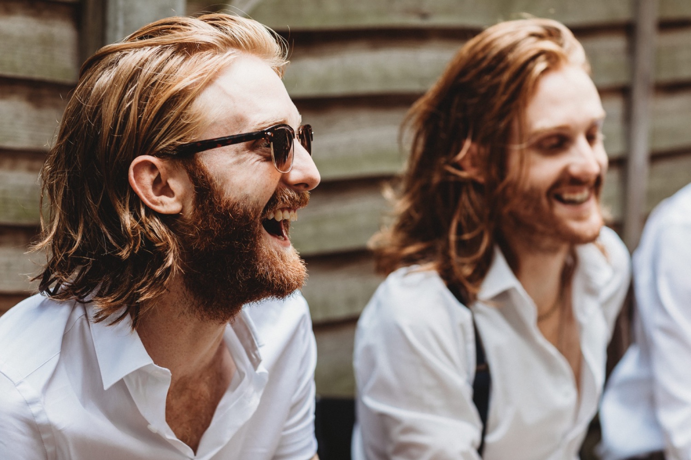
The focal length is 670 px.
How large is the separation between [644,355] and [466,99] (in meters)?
1.22

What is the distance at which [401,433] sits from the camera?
77.9 inches

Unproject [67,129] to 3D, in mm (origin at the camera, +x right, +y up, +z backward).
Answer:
(-593, 214, -1430)

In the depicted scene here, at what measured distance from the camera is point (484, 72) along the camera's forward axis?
215 cm

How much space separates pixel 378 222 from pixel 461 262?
590 mm

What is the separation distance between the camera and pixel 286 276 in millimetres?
1440

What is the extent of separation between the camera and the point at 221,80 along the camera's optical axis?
4.59 ft

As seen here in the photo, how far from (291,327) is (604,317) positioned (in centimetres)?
129

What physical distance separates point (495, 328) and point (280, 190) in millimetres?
996

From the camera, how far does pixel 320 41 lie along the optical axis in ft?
8.00

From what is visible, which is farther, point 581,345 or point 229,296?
point 581,345

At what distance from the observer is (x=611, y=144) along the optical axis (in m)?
3.12

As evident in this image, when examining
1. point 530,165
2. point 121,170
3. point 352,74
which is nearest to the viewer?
point 121,170

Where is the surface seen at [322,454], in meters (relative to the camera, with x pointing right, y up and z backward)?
(-0.08, -0.76, -2.27)

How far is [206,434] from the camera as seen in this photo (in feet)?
4.96

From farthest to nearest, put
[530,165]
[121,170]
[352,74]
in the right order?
[352,74] → [530,165] → [121,170]

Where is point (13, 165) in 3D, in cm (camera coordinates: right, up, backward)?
(-93, 18, -188)

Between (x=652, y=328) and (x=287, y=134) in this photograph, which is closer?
(x=287, y=134)

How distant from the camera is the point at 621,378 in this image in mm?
2592

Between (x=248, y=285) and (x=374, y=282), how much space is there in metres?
1.35

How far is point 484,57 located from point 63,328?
4.88ft

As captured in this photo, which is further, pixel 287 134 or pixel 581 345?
pixel 581 345

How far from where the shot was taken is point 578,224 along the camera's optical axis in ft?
6.78
